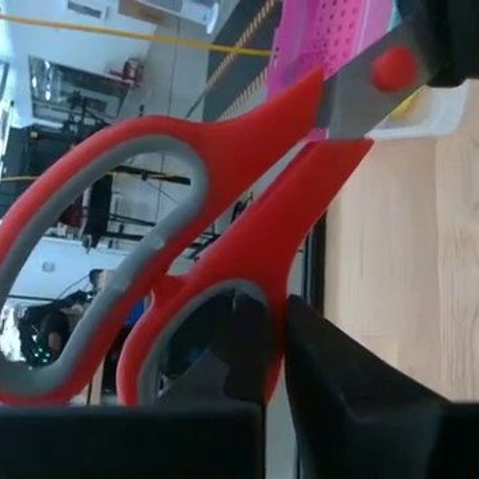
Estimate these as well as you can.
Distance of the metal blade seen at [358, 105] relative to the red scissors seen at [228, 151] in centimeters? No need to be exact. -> 3 centimetres.
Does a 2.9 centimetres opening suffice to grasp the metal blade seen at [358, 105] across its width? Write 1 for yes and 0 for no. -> 1
